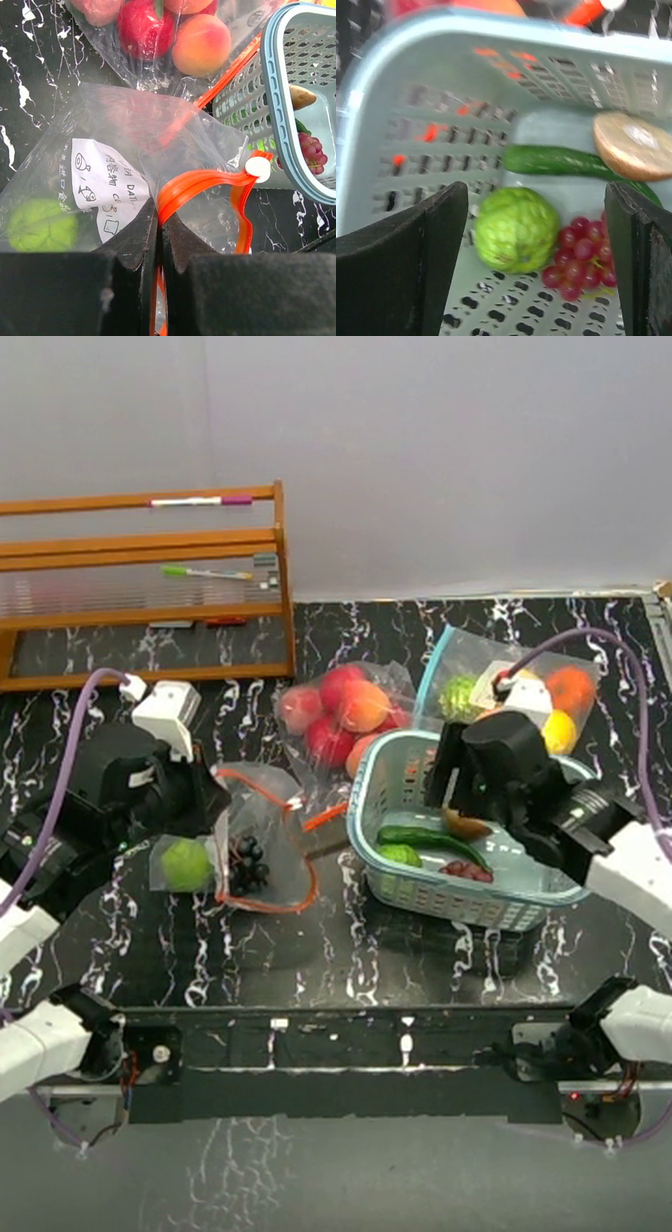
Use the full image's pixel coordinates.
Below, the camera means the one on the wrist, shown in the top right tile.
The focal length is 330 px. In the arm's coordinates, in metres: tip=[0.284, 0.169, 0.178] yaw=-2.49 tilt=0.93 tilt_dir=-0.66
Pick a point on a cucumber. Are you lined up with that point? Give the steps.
Cucumber: at (558, 162)
Going straight down, the gripper lands at: (593, 170)
Offset right in the picture: about -0.030 m
Offset up in the picture: about 0.007 m
Picture right, in the arm's axes = (cos(yaw), sin(yaw)) = (cos(-2.49), sin(-2.49)) = (-0.795, -0.606)
Picture up, in the arm's axes = (-sin(yaw), cos(yaw)) = (0.606, -0.795)
Move = offset right * picture right + offset up * picture up = -0.030 * (-0.795, -0.606) + 0.007 * (0.606, -0.795) = (0.028, 0.013) m
New position = tip + move = (0.284, 0.169) + (0.028, 0.013) = (0.312, 0.182) m
Length of the move = sqrt(0.028^2 + 0.013^2) = 0.031 m
Lined up (within 0.02 m)? 0.031 >= 0.02, so no
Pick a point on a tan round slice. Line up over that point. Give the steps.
Tan round slice: at (638, 146)
Going straight down, the gripper lands at: (593, 170)
Offset right in the picture: about 0.039 m
Offset up in the picture: about 0.020 m
Picture right, in the arm's axes = (cos(yaw), sin(yaw)) = (cos(-2.49), sin(-2.49)) = (-0.795, -0.606)
Picture up, in the arm's axes = (-sin(yaw), cos(yaw)) = (0.606, -0.795)
Move = offset right * picture right + offset up * picture up = 0.039 * (-0.795, -0.606) + 0.020 * (0.606, -0.795) = (-0.019, -0.040) m
New position = tip + move = (0.284, 0.169) + (-0.019, -0.040) = (0.265, 0.129) m
Length of the move = sqrt((-0.019)^2 + (-0.040)^2) = 0.044 m
Already lined up (within 0.02 m)? 0.044 >= 0.02, so no
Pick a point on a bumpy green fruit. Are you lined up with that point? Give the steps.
Bumpy green fruit: at (516, 228)
Going straight down, the gripper lands at: (593, 170)
Offset right in the picture: about -0.052 m
Offset up in the picture: about -0.043 m
Picture right, in the arm's axes = (cos(yaw), sin(yaw)) = (cos(-2.49), sin(-2.49)) = (-0.795, -0.606)
Picture up, in the arm's axes = (-sin(yaw), cos(yaw)) = (0.606, -0.795)
Move = offset right * picture right + offset up * picture up = -0.052 * (-0.795, -0.606) + (-0.043) * (0.606, -0.795) = (0.015, 0.066) m
New position = tip + move = (0.284, 0.169) + (0.015, 0.066) = (0.299, 0.235) m
Length of the move = sqrt(0.015^2 + 0.066^2) = 0.068 m
Lined up (within 0.02 m)? 0.068 >= 0.02, so no
